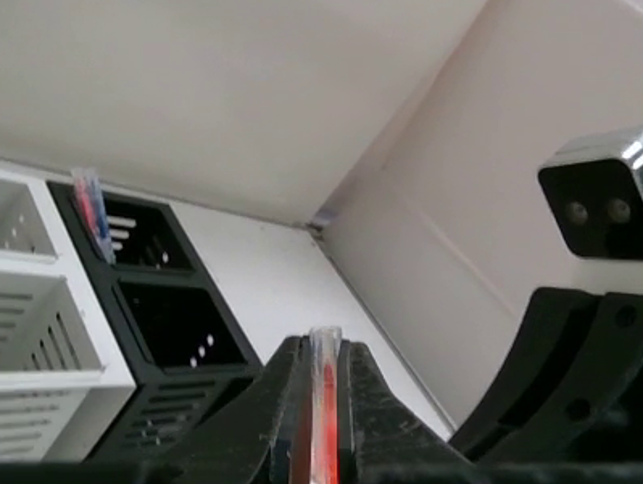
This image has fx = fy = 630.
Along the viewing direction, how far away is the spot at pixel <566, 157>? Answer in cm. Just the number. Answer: 21.7
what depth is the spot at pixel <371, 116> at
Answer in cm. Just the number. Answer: 94.2
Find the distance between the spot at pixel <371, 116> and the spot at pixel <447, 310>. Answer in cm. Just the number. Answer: 30.7
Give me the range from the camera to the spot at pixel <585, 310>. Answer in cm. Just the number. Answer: 20.0
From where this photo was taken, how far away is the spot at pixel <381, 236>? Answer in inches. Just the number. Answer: 40.8
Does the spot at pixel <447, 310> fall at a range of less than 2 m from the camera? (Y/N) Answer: Y
